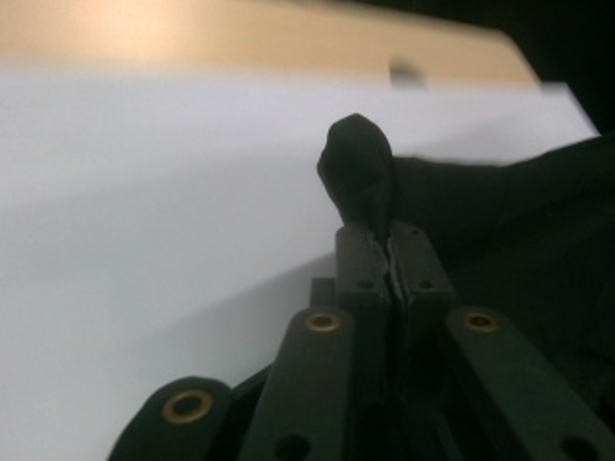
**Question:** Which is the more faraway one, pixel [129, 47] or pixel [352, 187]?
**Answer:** pixel [129, 47]

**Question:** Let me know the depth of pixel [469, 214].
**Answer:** approximately 17.6 cm

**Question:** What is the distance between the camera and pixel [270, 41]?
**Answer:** approximately 31.5 cm

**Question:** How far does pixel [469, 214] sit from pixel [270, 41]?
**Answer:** approximately 21.7 cm

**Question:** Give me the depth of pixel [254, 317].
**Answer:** approximately 19.2 cm

